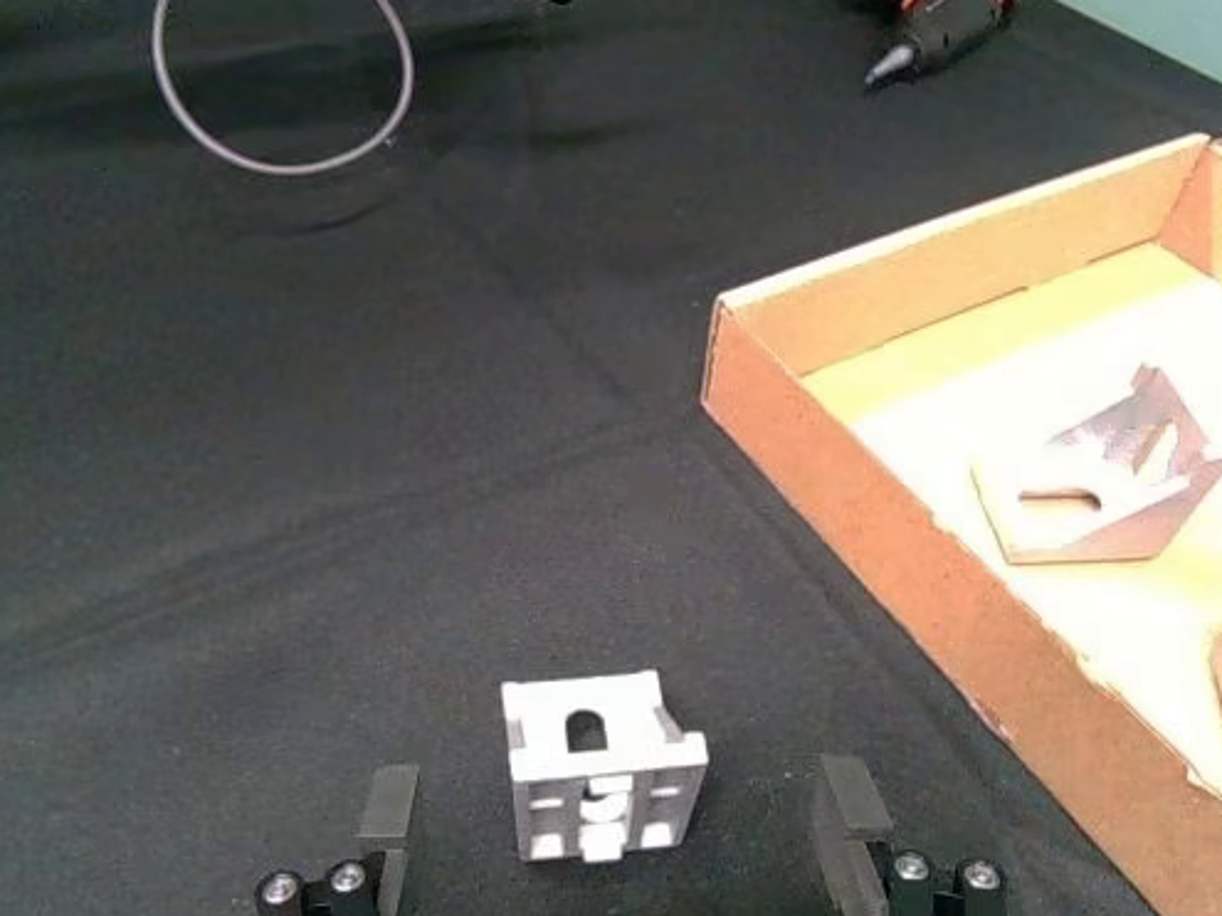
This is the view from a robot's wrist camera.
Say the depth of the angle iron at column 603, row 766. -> ~17.0 centimetres
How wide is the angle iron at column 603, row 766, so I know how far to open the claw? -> ~3.5 centimetres
